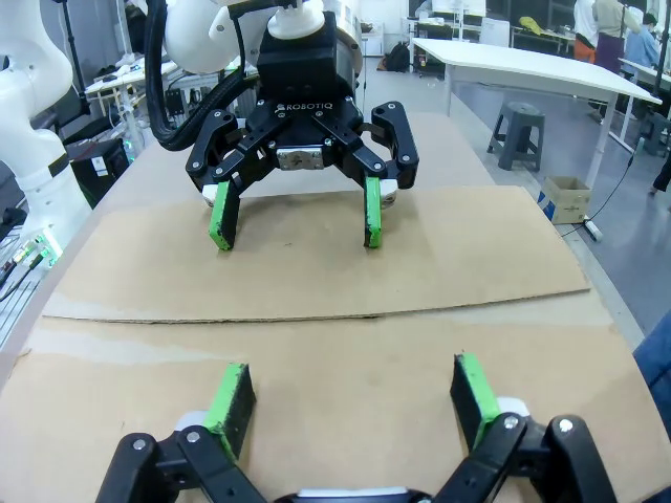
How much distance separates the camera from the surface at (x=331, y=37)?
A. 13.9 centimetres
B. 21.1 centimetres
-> B. 21.1 centimetres
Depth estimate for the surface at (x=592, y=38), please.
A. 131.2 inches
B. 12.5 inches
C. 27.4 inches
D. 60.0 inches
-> A. 131.2 inches
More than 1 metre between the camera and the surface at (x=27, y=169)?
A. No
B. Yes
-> A. No
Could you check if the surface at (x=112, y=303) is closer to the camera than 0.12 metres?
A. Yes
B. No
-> B. No
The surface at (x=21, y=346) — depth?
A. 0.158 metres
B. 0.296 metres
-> B. 0.296 metres
